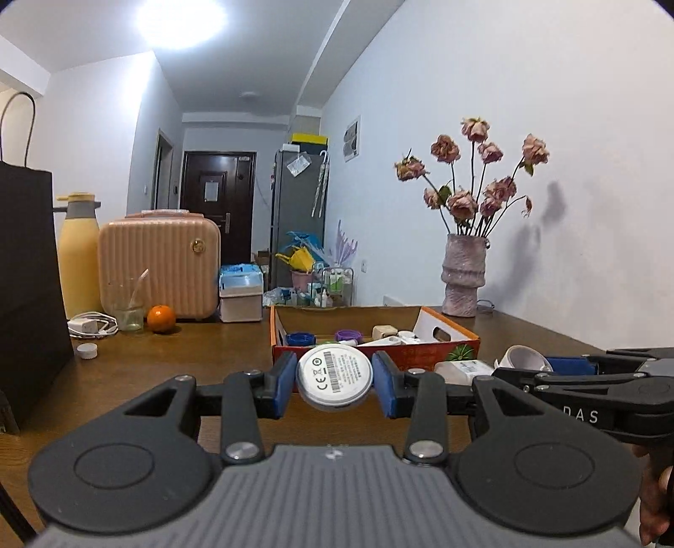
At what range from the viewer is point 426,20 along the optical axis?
1230 mm

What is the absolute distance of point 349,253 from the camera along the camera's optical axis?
2.529 meters

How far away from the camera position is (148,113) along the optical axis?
242.9cm

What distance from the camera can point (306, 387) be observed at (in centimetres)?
12.6

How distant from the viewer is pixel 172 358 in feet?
1.553

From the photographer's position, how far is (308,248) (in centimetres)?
289.9

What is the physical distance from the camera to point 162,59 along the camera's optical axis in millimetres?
2249

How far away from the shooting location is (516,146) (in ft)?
2.781

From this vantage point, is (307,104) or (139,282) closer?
(139,282)

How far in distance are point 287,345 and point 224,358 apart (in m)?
0.117

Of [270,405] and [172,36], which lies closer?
[270,405]

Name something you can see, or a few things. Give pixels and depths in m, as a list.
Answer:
- yellow flask [78, 257]: 0.546 m
- brown table [202, 354]: 0.508 m
- white round puck [335, 375]: 0.131 m
- blue lid [300, 338]: 0.585 m
- orange cardboard box [447, 348]: 0.445 m
- white charger [86, 327]: 0.480 m

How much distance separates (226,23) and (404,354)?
2.848 metres

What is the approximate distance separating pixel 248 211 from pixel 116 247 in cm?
434.9

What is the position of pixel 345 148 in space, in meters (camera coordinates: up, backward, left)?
(1.162, -2.595, -0.074)

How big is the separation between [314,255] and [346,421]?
2.549m

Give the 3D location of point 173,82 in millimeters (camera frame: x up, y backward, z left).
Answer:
(2379, -2846, 1962)

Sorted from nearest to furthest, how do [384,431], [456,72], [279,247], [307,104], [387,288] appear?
[384,431] → [456,72] → [387,288] → [279,247] → [307,104]
